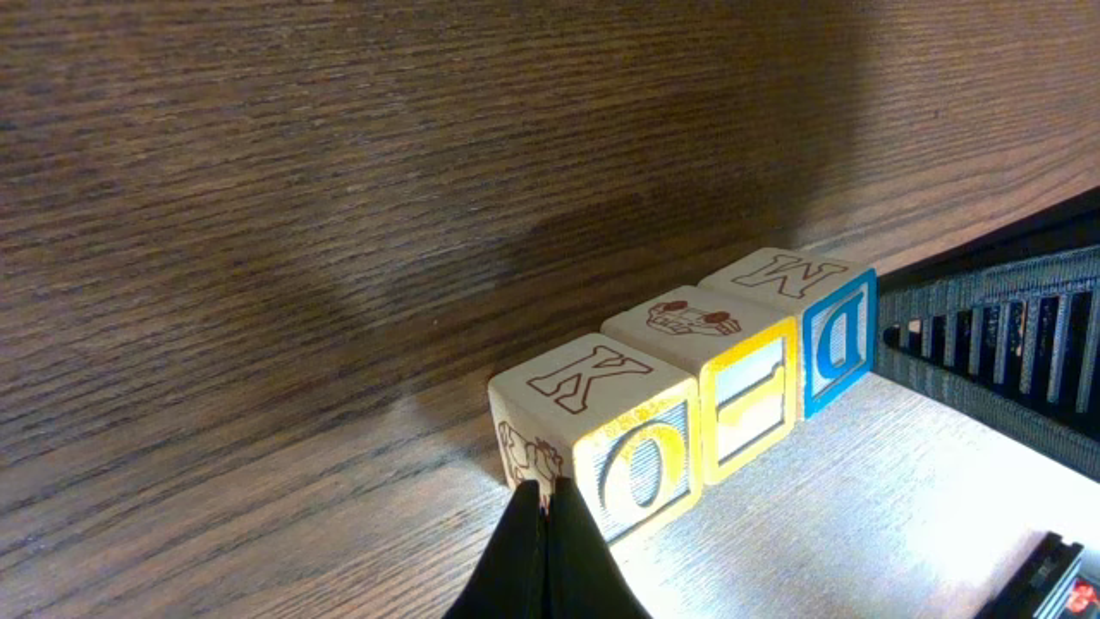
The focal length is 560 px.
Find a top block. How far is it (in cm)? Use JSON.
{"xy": [818, 289], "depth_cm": 12.5}
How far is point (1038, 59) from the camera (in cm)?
22.7
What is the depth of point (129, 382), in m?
0.082
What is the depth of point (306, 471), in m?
0.100
